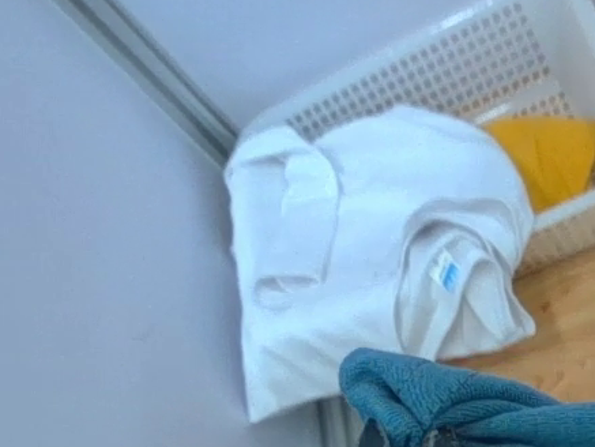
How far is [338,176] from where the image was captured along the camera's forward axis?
83.8cm

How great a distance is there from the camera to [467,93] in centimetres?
85.1

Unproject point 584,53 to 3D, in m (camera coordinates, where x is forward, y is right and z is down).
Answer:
(0.727, 0.239, -0.140)

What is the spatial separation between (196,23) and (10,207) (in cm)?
29.0

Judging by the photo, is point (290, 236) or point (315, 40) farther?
point (315, 40)

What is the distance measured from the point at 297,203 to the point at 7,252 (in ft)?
0.993

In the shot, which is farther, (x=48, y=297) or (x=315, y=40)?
(x=315, y=40)

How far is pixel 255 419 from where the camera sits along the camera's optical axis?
742 millimetres

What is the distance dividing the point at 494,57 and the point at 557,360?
30.0 centimetres

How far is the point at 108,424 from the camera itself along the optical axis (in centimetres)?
59.0

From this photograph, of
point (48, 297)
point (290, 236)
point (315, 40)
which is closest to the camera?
point (48, 297)

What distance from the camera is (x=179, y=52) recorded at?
84.1 cm

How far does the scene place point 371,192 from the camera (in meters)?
0.807

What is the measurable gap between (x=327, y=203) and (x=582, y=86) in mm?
247

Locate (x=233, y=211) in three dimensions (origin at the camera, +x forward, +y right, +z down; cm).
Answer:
(82.7, -5.5, -0.9)

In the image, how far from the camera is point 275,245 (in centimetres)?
77.5

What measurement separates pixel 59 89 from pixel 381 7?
29.0cm

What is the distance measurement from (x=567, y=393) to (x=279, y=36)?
41.1 cm

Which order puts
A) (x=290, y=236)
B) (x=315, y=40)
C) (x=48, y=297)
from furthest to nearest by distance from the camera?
(x=315, y=40)
(x=290, y=236)
(x=48, y=297)

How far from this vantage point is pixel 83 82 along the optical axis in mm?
749

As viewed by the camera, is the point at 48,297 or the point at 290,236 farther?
the point at 290,236

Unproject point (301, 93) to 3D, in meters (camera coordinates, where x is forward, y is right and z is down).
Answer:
(0.868, 0.007, -0.122)

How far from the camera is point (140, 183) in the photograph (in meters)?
0.764
